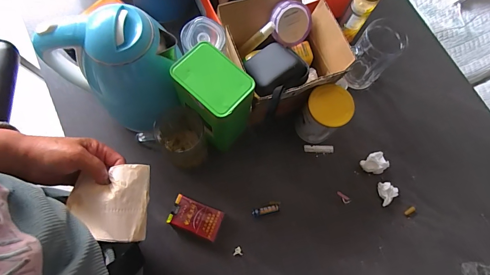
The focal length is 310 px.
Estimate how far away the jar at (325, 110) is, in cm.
54.2
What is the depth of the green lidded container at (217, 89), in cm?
49.2
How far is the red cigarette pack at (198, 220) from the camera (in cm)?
53.3
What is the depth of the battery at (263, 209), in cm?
55.3
